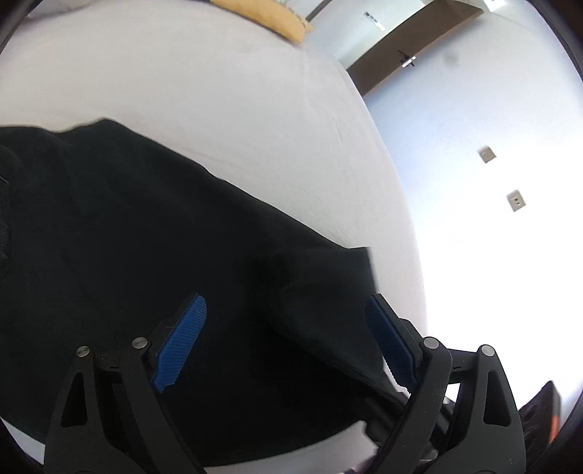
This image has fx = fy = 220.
What distance separates point <384, 62> from the camera?
1. 3.0 metres 2. 1.7 metres 3. 5.4 metres 4. 0.9 metres
-> 2. 1.7 metres
Order point <404, 76> and point <368, 59> by distance to the camera: which is closest?
1. point <404, 76> 2. point <368, 59>
-> 1. point <404, 76>
Between point <165, 328> and point <454, 221>, which is at greater depth?
1. point <165, 328> 2. point <454, 221>
-> 2. point <454, 221>
Is the camera closer to point <435, 142> than to point <465, 274>?
1. Yes 2. No
-> 2. No
